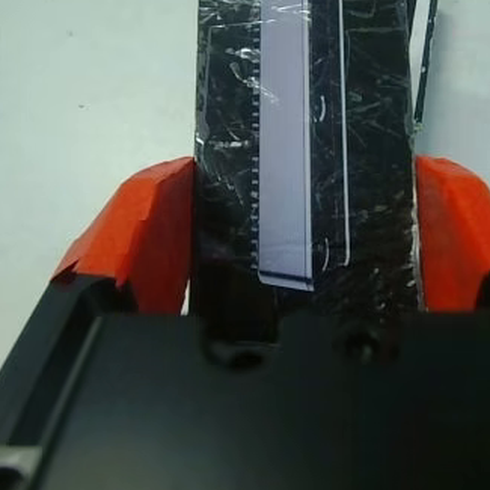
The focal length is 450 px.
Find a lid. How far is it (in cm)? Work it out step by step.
Position in the image: (303, 122)
Edge pixels: (197, 129), (413, 121)
Apparent size = √((413 − 197)² + (129 − 121)²) = 216 px
Physical size ≈ 5.7 cm
Depth = focal length × physical size ÷ apparent size = 450 × 5.7 ÷ 216 = 11.9 cm
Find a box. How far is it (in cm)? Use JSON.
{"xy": [422, 15], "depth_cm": 21.0}
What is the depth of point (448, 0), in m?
0.246
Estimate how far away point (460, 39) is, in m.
0.229
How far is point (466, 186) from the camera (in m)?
0.099
